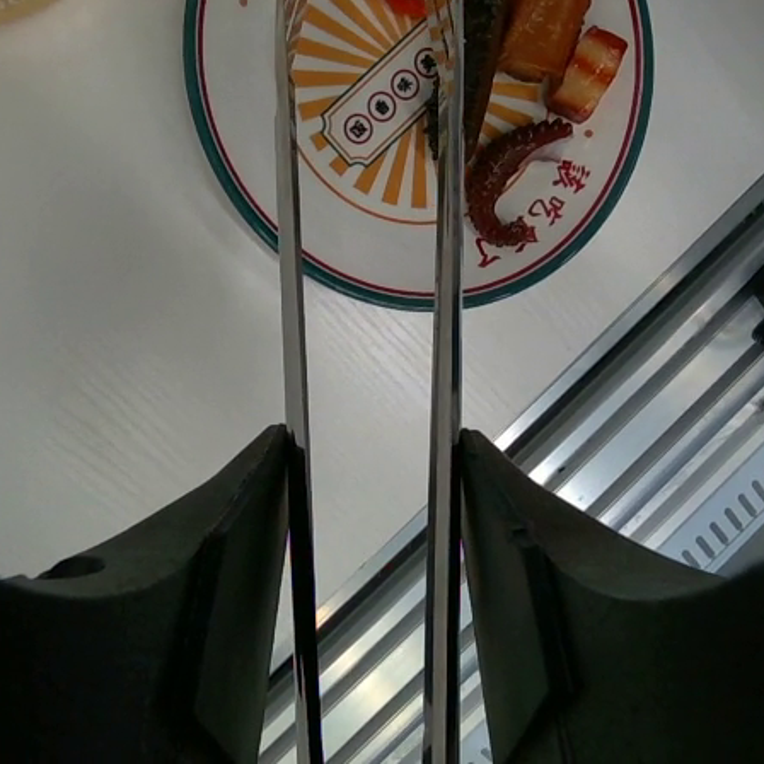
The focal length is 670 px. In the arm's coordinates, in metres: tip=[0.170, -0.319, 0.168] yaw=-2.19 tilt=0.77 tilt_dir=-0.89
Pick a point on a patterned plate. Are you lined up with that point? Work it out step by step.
Patterned plate: at (362, 72)
Spot straight below the gripper: (296, 359)
Gap right in the picture ≈ 0.029 m
Gap up in the picture ≈ 0.124 m
Picture right, in the arm's axes = (cos(yaw), sin(yaw)) = (cos(-2.19), sin(-2.19)) = (-0.580, -0.814)
Picture up, in the arm's axes = (-sin(yaw), cos(yaw)) = (0.814, -0.580)
Move = gap right * picture right + gap up * picture up = 0.029 * (-0.580, -0.814) + 0.124 * (0.814, -0.580) = (0.084, -0.096) m
Goal = tip + move = (0.170, -0.319) + (0.084, -0.096) = (0.254, -0.415) m
Length of the move = sqrt(0.084^2 + (-0.096)^2) = 0.128 m
Lined up (within 0.02 m)? 0.128 >= 0.02, so no
